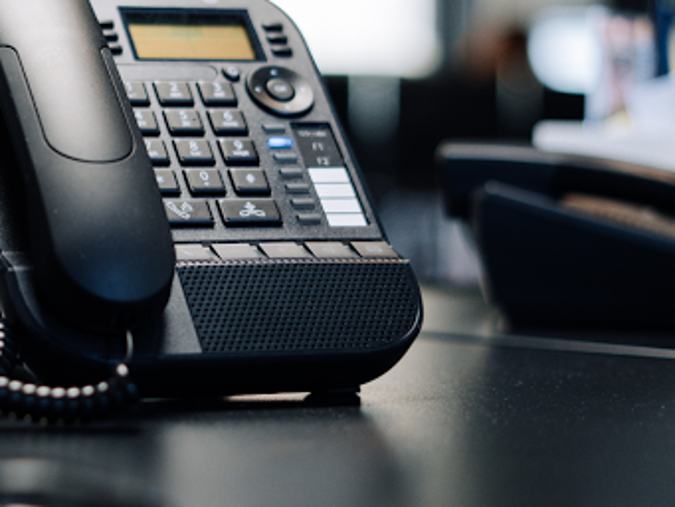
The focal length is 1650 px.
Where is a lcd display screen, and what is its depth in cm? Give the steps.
Position in the image: (189, 34)
Edges: (127, 30), (252, 40)
Apparent size = √((252 - 127)² + (40 - 30)²) = 125 px
Physical size ≈ 5.5 cm
Depth = focal length × physical size / apparent size = 1650 × 5.5 / 125 = 72.6 cm
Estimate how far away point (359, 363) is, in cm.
63.7
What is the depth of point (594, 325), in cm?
87.2
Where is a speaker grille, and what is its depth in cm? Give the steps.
Position in the image: (299, 304)
Edges: (189, 305), (418, 304)
Apparent size = √((418 - 189)² + (305 - 304)²) = 229 px
Physical size ≈ 8.9 cm
Depth = focal length × physical size / apparent size = 1650 × 8.9 / 229 = 64.1 cm
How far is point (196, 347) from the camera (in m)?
0.62
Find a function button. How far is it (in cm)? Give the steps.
Position in the image: (250, 212)
Edges: (220, 210), (280, 214)
Apparent size = √((280 - 220)² + (214 - 210)²) = 60 px
Physical size ≈ 2.4 cm
Depth = focal length × physical size / apparent size = 1650 × 2.4 / 60 = 66.0 cm
